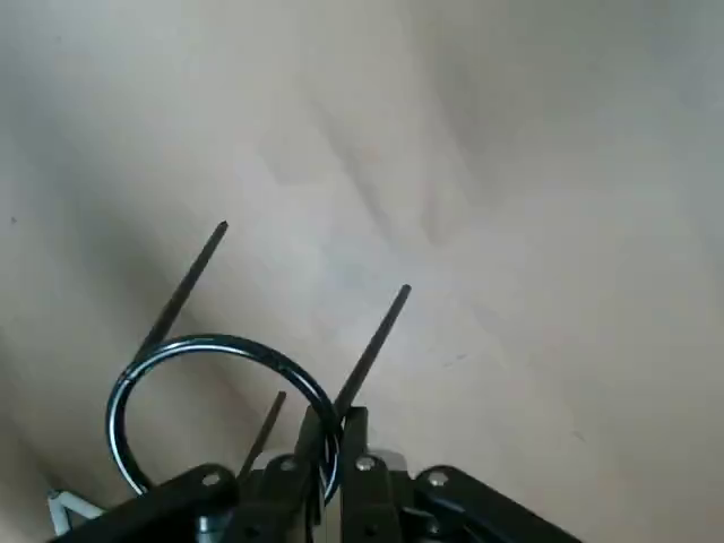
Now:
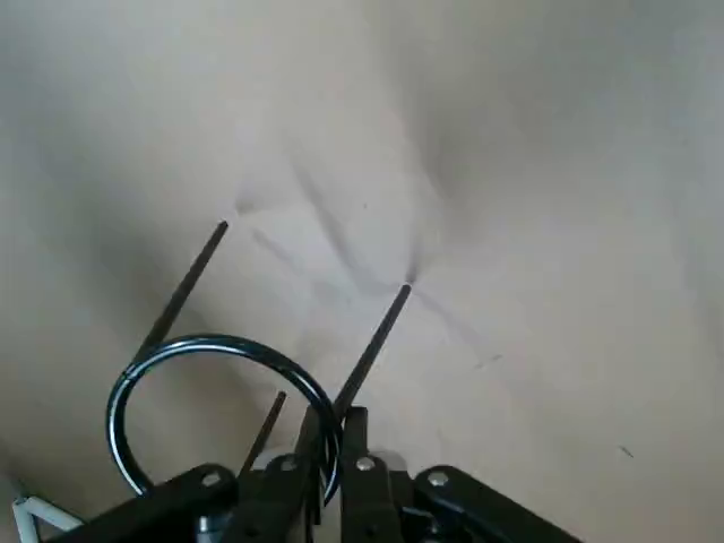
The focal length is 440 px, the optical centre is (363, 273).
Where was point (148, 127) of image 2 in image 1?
[153, 175]
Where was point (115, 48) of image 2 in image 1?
[124, 112]
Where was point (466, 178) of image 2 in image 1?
[417, 209]
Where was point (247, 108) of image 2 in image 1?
[234, 157]
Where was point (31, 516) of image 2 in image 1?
[64, 509]
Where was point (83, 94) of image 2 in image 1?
[98, 150]
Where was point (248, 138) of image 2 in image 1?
[236, 182]
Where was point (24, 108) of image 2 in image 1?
[50, 162]
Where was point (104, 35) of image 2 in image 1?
[114, 102]
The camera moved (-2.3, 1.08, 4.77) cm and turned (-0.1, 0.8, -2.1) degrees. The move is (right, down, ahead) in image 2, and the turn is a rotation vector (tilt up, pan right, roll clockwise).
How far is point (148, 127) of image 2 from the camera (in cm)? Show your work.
In image 1: (153, 175)
Lens distortion: small
With the camera's turn undone = (153, 175) rotated by (0.1, -0.8, 2.1) degrees = (149, 166)
Shift in y = 166 − 127 = 39 px
Pixels from centre = 166 − 273 = -107 px
Depth = (focal length × move down − pixels from centre × move ahead) ÷ shift = (440 × 1.08 − (-107) × 4.77) ÷ 39 = (475.2 − (-510.39)) ÷ 39 = 985.59 ÷ 39 = 25.3 cm
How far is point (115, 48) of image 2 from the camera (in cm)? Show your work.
In image 1: (124, 112)
Lens distortion: small
With the camera's turn undone = (124, 112) rotated by (0.1, -0.8, 2.1) degrees = (122, 101)
Shift in y = 101 − 48 = 53 px
Pixels from centre = 101 − 273 = -172 px
Depth = (focal length × move down − pixels from centre × move ahead) ÷ shift = (440 × 1.08 − (-172) × 4.77) ÷ 53 = (475.2 − (-820.44)) ÷ 53 = 1295.64 ÷ 53 = 24.4 cm
